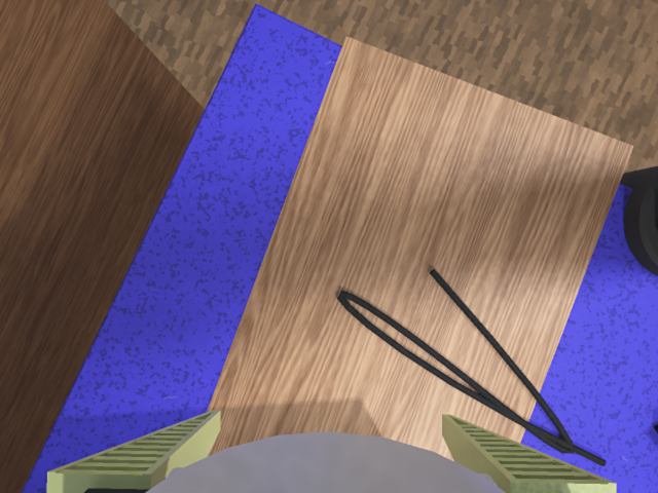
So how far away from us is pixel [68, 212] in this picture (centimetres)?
It's roughly 71.7 centimetres from the lens.

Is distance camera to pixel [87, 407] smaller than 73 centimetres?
yes

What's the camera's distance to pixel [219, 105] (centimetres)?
Maybe 34.7 centimetres.

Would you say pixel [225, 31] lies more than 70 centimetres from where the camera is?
yes

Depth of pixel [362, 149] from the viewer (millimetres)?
Approximately 348 millimetres.

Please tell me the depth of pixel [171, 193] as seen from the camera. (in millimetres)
I'd estimate 348 millimetres.

